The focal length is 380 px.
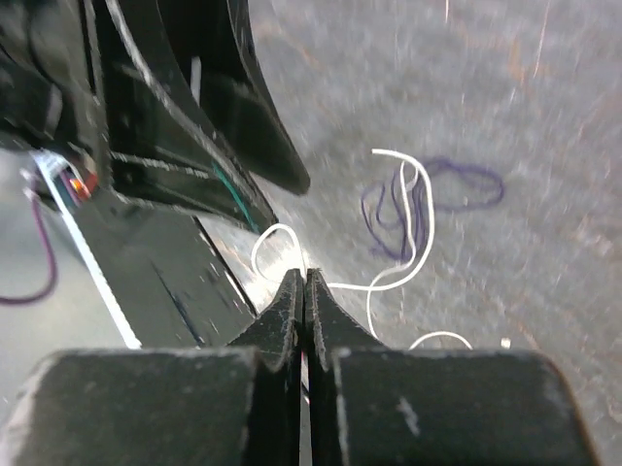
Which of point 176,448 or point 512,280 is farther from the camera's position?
point 512,280

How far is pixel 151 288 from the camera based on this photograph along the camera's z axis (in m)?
0.371

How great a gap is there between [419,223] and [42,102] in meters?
0.327

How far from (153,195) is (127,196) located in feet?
0.038

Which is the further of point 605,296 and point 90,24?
point 605,296

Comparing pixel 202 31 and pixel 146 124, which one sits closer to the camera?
pixel 146 124

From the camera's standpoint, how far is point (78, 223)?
0.408 meters

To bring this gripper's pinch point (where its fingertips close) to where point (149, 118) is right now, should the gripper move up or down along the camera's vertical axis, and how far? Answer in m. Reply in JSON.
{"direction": "up", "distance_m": 0.069}

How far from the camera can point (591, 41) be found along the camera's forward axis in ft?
0.964

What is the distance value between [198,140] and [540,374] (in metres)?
0.154

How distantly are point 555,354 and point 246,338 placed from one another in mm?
275

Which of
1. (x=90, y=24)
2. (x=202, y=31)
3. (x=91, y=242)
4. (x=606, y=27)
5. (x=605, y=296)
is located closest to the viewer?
(x=90, y=24)

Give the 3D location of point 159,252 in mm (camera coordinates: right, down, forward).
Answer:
(-148, 19, 374)

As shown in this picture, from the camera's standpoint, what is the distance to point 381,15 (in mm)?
347

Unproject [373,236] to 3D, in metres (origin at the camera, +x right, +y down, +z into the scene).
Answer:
(0.054, 0.002, 0.320)

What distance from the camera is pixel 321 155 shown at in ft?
1.128

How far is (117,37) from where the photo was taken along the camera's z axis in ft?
0.464

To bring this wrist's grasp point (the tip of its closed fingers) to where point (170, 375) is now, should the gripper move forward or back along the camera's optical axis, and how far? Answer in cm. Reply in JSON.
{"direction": "back", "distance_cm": 11.7}

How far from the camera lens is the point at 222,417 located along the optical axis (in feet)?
0.100

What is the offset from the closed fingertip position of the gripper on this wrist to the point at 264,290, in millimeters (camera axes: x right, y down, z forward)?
(-38, 33, 192)

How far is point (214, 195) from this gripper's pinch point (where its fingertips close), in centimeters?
6.4

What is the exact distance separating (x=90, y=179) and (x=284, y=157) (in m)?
0.299

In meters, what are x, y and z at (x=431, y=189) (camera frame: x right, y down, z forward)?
(0.100, -0.036, 0.312)

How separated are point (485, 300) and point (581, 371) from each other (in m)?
0.077

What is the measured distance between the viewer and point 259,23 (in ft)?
1.259

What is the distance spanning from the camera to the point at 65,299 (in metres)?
0.401

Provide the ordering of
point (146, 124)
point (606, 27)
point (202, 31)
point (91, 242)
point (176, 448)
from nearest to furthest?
point (176, 448) < point (146, 124) < point (202, 31) < point (606, 27) < point (91, 242)
